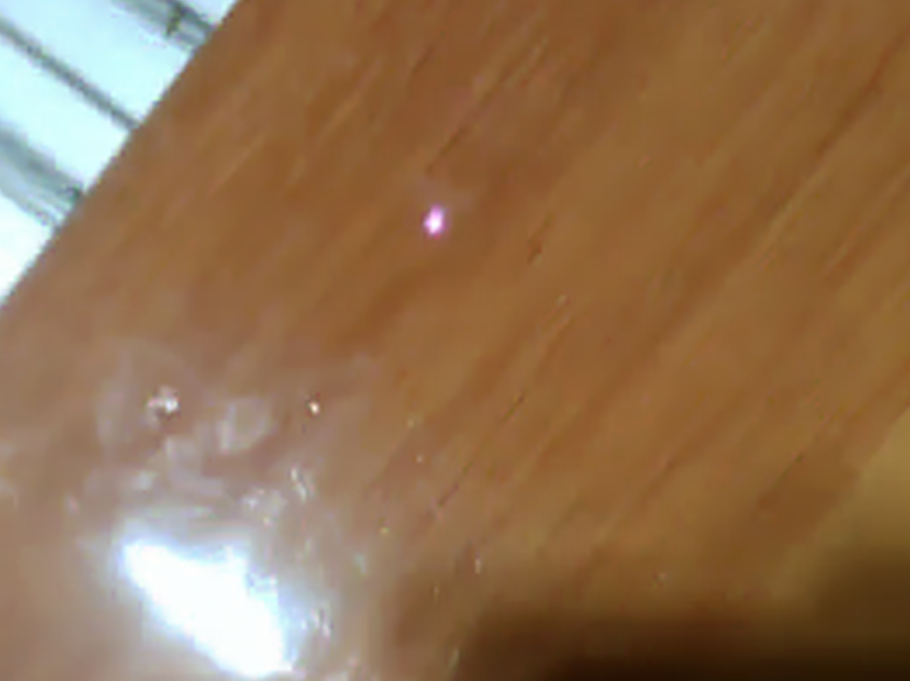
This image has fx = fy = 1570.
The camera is 32.5 cm above the work surface.
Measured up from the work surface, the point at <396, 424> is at 0.0 cm.
